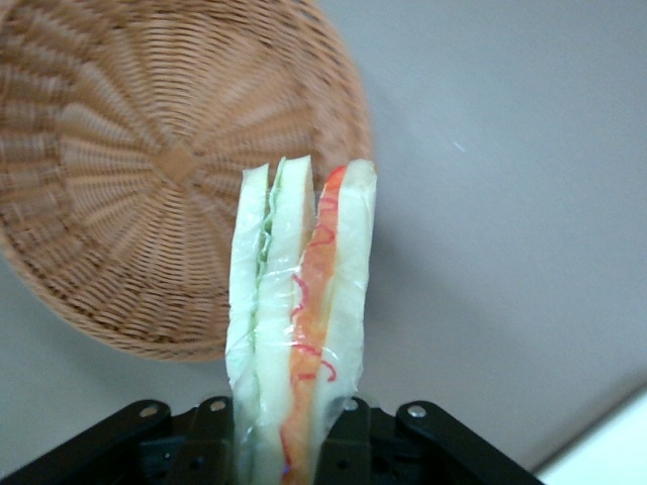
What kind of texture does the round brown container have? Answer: A woven, wicker-like texture
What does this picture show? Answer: A black gripper holds a plastic-wrapped sandwich next to a round woven basket on a grey surface.
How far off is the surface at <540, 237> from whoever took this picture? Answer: 29.9 cm.
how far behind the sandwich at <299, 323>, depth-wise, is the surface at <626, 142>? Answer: 15.4 cm.
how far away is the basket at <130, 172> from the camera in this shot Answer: 31.4 cm.
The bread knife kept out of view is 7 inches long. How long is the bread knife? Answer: The bread knife is 7 inches long.
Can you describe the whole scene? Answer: A black gripper at the bottom of the view is holding a sandwich in clear plastic wrap, with pale bread and an orange-red filling. Behind it, a round brown woven basket sits at the upper left on a plain grey surface. The basket looks empty.
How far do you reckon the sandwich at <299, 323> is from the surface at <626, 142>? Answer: 28.7 cm.
